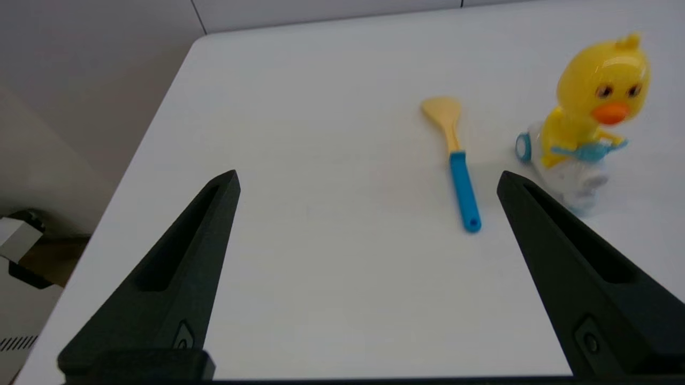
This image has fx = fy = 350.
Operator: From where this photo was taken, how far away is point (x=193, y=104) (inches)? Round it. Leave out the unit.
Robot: 17
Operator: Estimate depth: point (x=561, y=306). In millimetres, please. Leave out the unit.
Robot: 86
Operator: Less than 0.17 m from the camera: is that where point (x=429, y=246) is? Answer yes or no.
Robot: No
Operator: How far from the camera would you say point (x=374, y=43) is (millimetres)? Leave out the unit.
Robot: 475
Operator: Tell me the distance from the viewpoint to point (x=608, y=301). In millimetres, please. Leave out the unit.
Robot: 70
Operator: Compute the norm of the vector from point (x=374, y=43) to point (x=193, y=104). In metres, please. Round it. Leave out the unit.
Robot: 0.25
